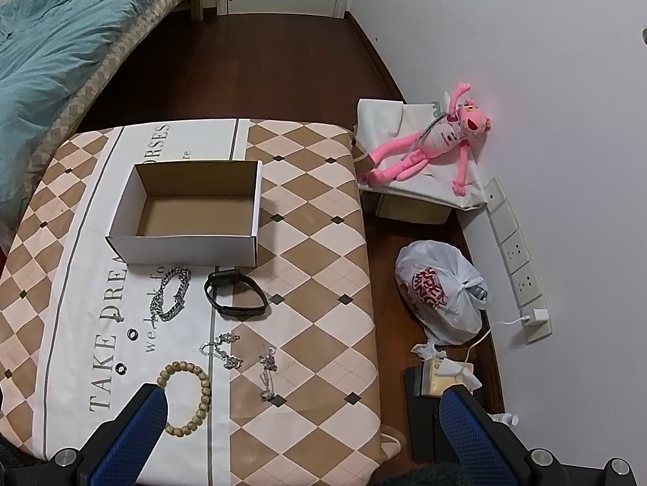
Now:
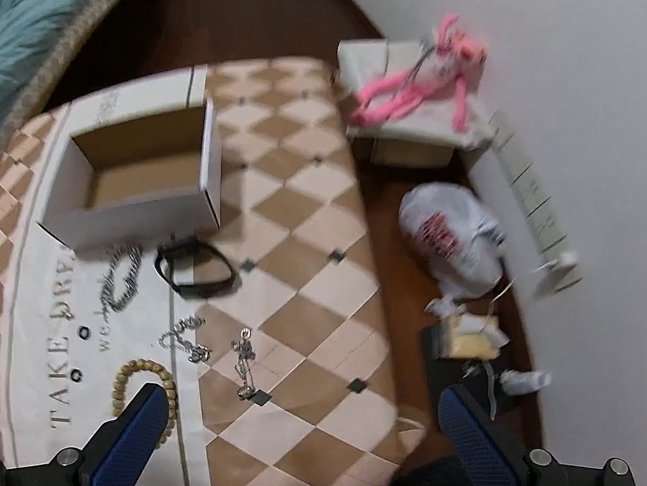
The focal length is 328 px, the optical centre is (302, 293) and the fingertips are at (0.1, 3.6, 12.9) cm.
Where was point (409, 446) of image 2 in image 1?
[388, 454]
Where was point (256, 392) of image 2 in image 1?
[275, 396]
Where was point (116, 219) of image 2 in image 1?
[174, 246]
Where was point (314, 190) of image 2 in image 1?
[333, 244]
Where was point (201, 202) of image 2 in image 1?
[249, 246]
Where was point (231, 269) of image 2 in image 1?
[263, 300]
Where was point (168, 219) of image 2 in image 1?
[217, 253]
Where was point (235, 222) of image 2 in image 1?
[269, 263]
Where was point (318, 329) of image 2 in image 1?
[327, 353]
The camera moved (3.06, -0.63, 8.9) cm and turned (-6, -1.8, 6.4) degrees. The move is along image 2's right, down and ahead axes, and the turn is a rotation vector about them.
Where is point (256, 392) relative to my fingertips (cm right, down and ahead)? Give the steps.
In image 1: (275, 396)
Lens distortion: small
Corrected for the turn = (275, 396) rotated by (6, 1.8, -6.4) degrees = (295, 361)
Disparity in x = 295 - 256 = 39 px
Pixels from centre = 295 - 302 = -7 px
Depth = (focal length · move right - pixels from centre · move ahead) / disparity = (328 · 3.06 - (-7) · 8.9) / 39 = (1003.68 - (-62.3)) / 39 = 1065.98 / 39 = 27.3 cm
Right of the camera ≈ -4.0 cm
Down from the camera ≈ 8.5 cm
Offset = (right, down, depth) - fingertips = (-4.0, 8.5, 27.3) - (0.1, 3.6, 12.9) = (-4.1, 4.9, 14.4) cm
Between the fingers? no
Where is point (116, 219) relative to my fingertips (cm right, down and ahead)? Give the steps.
In image 1: (174, 246)
Lens distortion: too large to triangulate
Depth by eye ≈ 26.0 cm
Right of the camera ≈ -17.1 cm
Down from the camera ≈ -6.9 cm
Offset = (right, down, depth) - fingertips = (-17.1, -6.9, 26.0) - (0.1, 3.6, 12.9) = (-17.2, -10.5, 13.1) cm
Between the fingers? no
